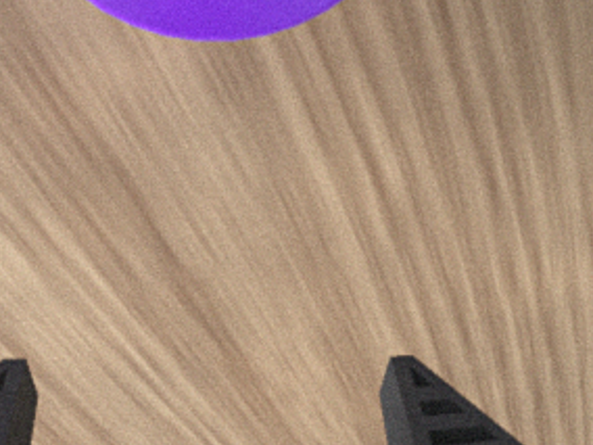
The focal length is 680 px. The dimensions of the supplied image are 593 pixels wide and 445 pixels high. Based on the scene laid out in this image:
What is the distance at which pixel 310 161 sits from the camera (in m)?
0.146

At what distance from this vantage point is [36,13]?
11.6 centimetres

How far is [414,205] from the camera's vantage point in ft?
0.520

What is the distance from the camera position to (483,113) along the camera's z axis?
5.71 inches
